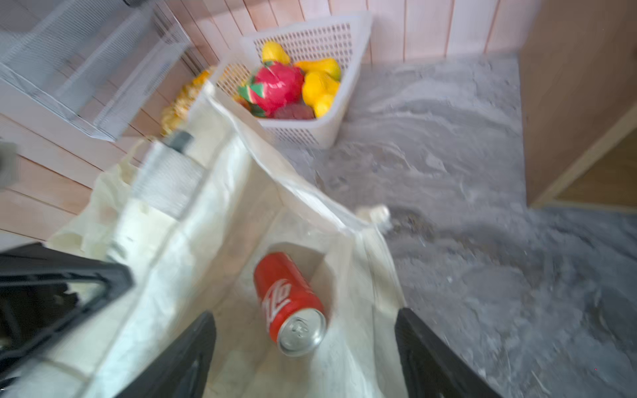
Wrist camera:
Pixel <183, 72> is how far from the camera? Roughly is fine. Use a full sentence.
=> Measured from the camera, pixel <183, 72> is 72 centimeters away.
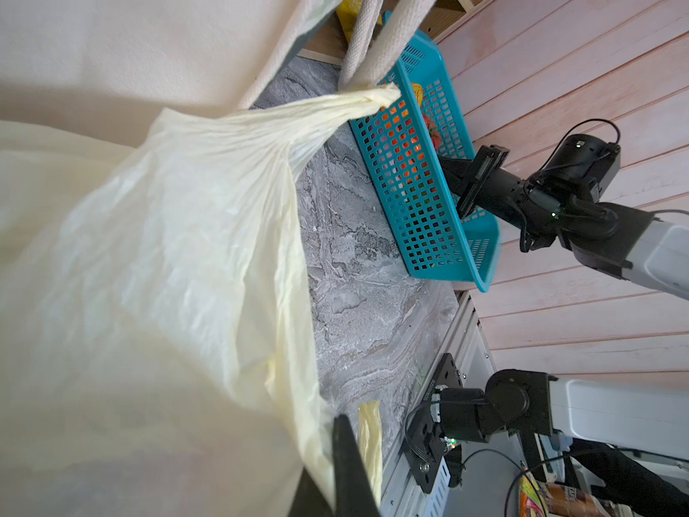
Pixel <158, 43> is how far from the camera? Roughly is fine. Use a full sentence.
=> Measured from the camera, pixel <158, 43> is 10 centimeters away.
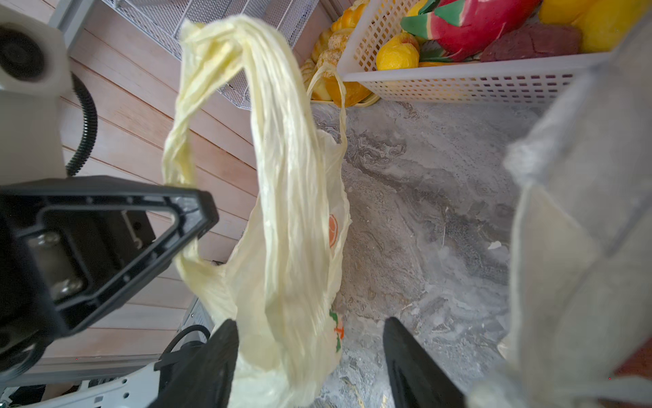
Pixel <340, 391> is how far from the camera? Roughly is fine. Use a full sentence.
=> Measured from the camera, pixel <340, 391> is 30 centimeters away.
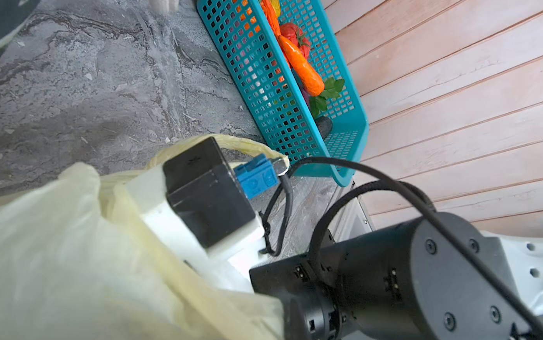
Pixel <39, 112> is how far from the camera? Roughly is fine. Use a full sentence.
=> Measured from the camera, pixel <39, 112> is 21 centimeters away.
